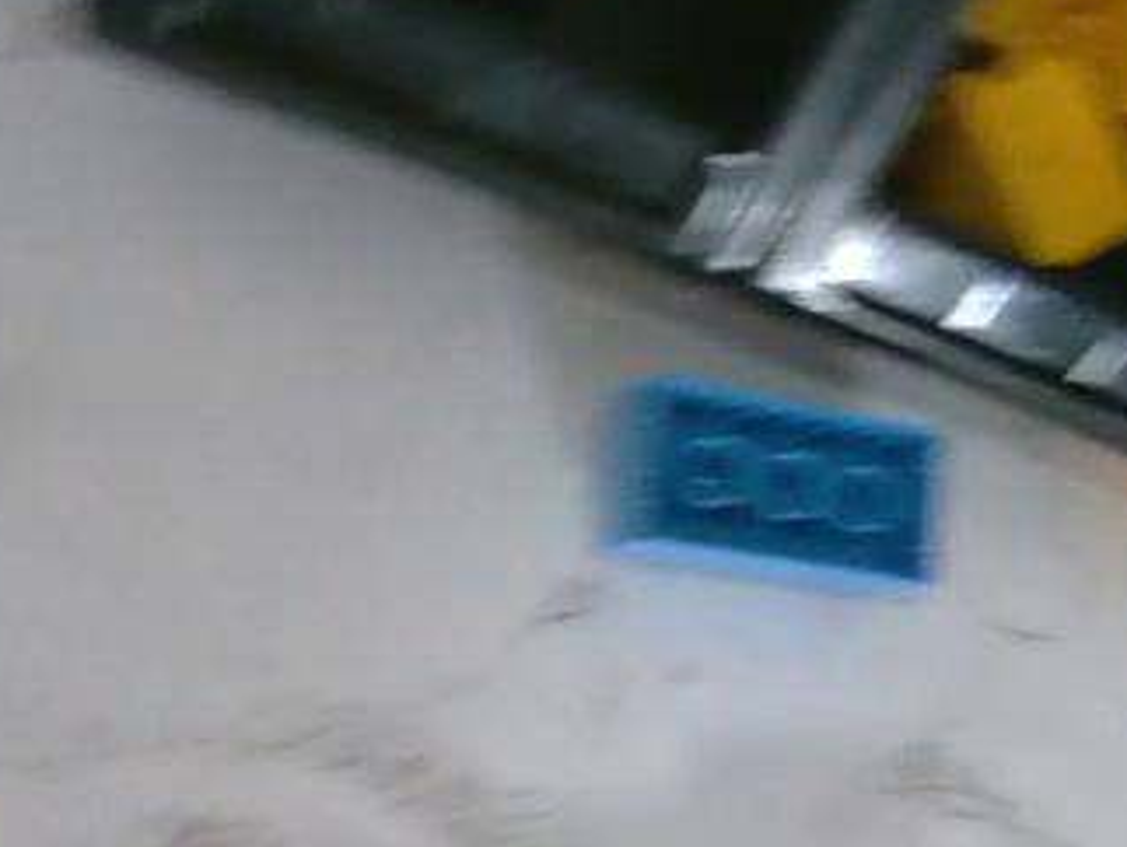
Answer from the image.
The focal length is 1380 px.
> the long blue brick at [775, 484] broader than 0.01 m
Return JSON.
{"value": true}
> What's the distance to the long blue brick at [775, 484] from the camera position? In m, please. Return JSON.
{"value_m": 0.264}
